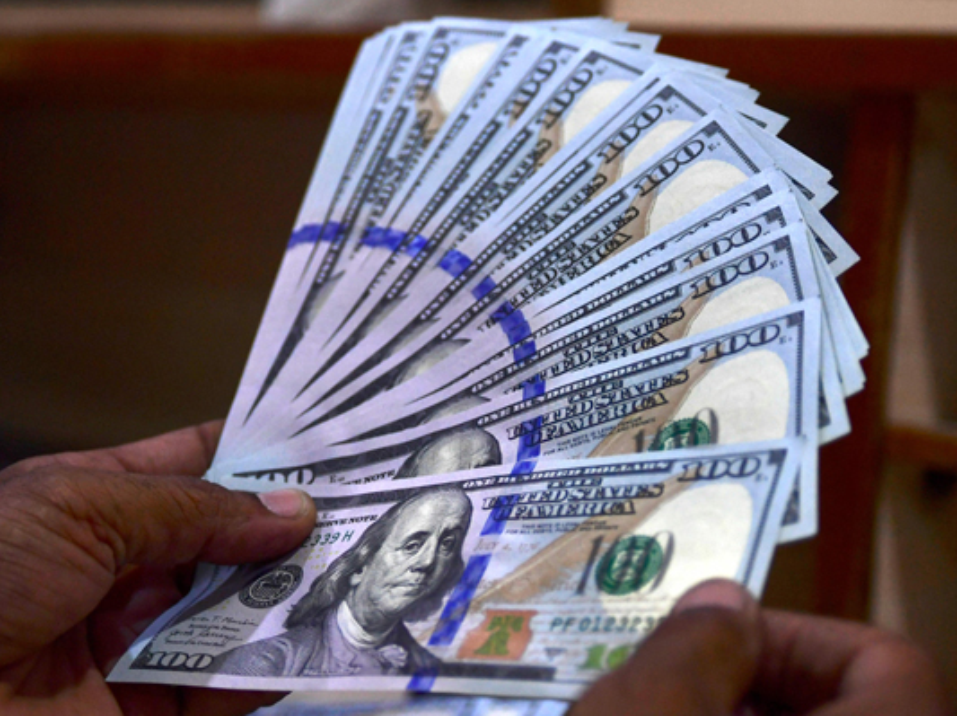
Looking at this photo, what's the depth of the 100 dollar bill @ [482, 580]?
A) 58.2 centimeters
B) 28.2 centimeters
B
Estimate depth: the point at [844, 460].
A) 4.3 centimeters
B) 19.1 centimeters
C) 40.4 centimeters
D) 9.1 centimeters
C
Measured from the camera, is the point at [365, 103] farther than the point at [684, 126]?
A) No
B) Yes
B
what depth is the point at [507, 384] at
A) 31.8 centimeters
B) 334.9 centimeters
C) 152.8 centimeters
D) 69.7 centimeters
A
What's the as-the-crow-flies distance from the 100 dollar bill @ [482, 580] to the point at [844, 460]?
A) 9.1 centimeters
B) 34.5 centimeters
C) 17.7 centimeters
C
What distance separates the point at [507, 384] from the point at [365, 103]?
A) 4.2 centimeters
B) 11.3 centimeters
C) 6.9 centimeters
D) 2.5 centimeters
B
